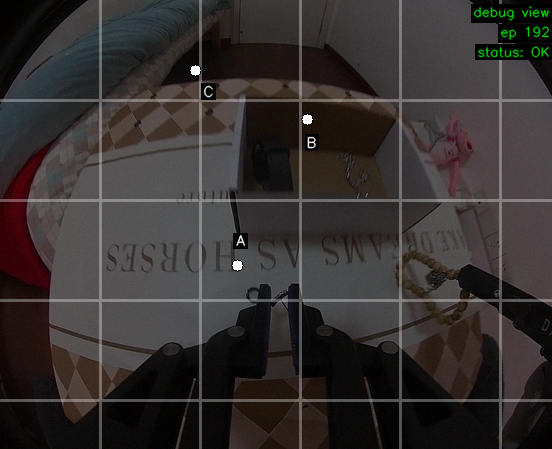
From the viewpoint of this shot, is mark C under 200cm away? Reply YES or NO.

YES

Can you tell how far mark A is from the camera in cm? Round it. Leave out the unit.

18

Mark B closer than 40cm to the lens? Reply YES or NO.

YES

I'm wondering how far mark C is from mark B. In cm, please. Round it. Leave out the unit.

154

